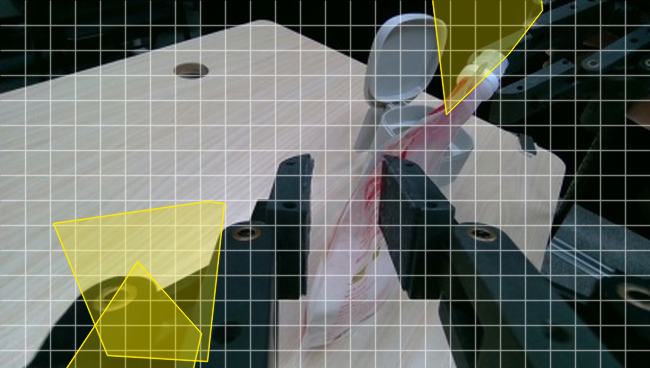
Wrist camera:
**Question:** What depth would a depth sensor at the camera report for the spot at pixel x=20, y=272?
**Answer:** The camera is 253 millimetres from the spot at pixel x=20, y=272.

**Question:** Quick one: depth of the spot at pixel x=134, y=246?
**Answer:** 284 millimetres, roughly.

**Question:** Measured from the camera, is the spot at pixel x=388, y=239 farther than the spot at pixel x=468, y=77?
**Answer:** No

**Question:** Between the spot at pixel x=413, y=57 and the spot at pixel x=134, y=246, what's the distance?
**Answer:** Looks like 295 millimetres.

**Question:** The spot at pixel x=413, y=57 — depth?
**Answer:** The spot at pixel x=413, y=57 sits about 298 millimetres away.

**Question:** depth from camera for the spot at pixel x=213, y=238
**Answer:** Estimated at 302 millimetres.

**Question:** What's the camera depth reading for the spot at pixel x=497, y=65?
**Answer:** I'd say 171 millimetres.

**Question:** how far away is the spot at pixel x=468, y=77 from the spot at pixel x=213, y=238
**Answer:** It's about 242 millimetres.

